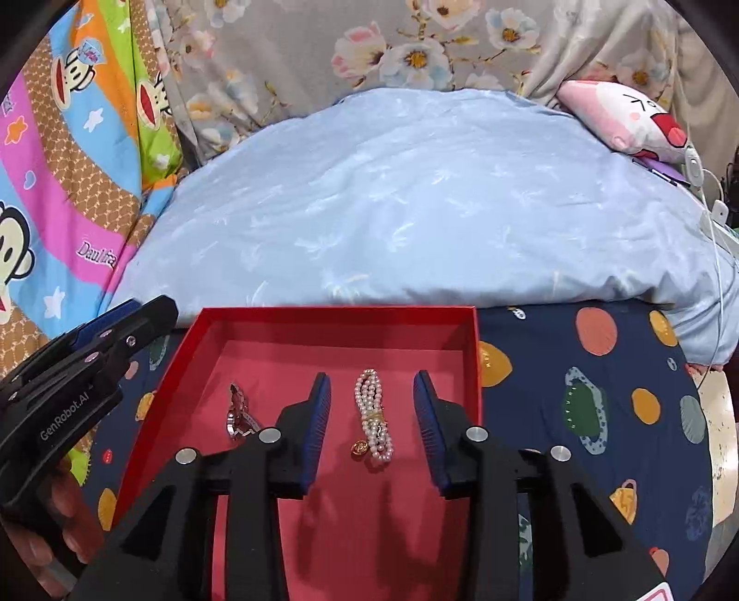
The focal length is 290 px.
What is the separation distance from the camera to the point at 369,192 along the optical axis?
34.7 cm

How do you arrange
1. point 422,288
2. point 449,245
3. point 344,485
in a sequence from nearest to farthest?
point 344,485
point 422,288
point 449,245

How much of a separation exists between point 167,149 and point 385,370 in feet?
2.966

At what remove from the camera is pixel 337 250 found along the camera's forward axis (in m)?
0.276

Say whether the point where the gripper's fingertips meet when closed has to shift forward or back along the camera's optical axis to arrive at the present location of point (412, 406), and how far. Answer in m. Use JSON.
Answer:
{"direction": "forward", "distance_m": 0.064}

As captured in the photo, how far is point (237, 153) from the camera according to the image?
68.5 centimetres

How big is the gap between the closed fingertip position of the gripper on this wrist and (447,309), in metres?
0.083

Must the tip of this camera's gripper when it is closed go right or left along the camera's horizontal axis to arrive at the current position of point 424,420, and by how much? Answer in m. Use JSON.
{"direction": "right", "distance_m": 0.019}

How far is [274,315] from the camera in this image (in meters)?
0.223

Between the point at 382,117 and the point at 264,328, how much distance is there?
26.43 inches

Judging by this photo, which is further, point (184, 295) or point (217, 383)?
point (184, 295)

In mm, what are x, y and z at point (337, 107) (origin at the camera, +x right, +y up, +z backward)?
(-106, 646, -736)

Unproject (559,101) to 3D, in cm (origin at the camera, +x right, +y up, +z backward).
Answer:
(58.6, 65.4, -56.0)

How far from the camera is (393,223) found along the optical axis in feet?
0.955

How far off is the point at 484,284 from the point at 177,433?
296 millimetres

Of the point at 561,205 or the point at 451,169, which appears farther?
the point at 451,169

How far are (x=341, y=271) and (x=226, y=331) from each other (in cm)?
12.7

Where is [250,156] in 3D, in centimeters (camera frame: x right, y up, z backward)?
(-32.3, 41.3, -63.5)

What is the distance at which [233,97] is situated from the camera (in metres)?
0.682

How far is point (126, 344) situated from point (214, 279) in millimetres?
212

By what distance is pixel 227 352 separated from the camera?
0.258m

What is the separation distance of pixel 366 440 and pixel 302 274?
6.30 inches

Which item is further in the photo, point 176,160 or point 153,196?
point 176,160

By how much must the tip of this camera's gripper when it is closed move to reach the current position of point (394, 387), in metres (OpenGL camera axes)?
(0.016, -0.019, -0.076)

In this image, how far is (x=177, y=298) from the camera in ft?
0.928

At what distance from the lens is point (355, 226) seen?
0.298 meters

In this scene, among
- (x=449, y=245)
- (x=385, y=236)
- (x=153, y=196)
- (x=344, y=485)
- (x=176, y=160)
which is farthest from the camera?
(x=176, y=160)
